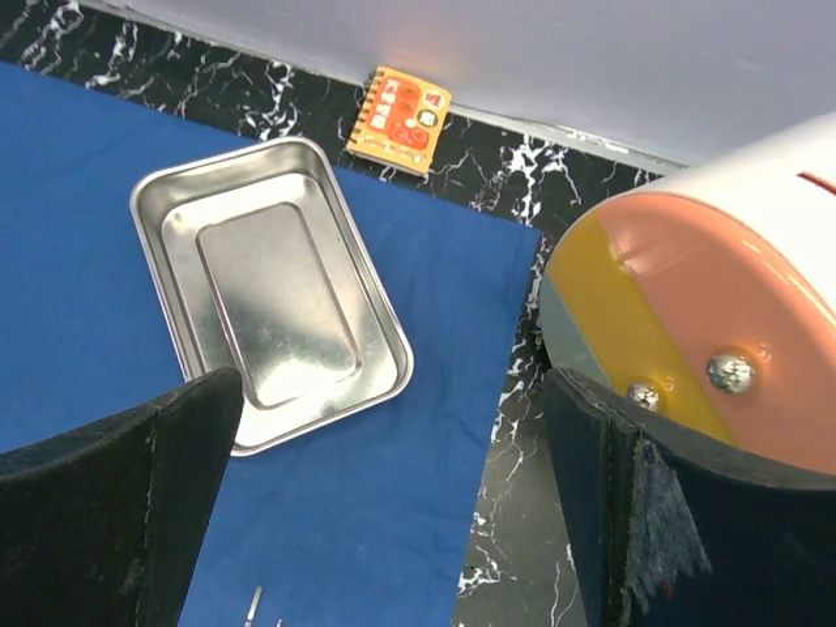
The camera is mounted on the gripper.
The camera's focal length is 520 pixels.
the blue cloth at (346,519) horizontal side vs hand ... left
finger-to-tray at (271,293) gap ... 31.0 centimeters
end effector to the blue cloth axial ... 4.7 centimeters
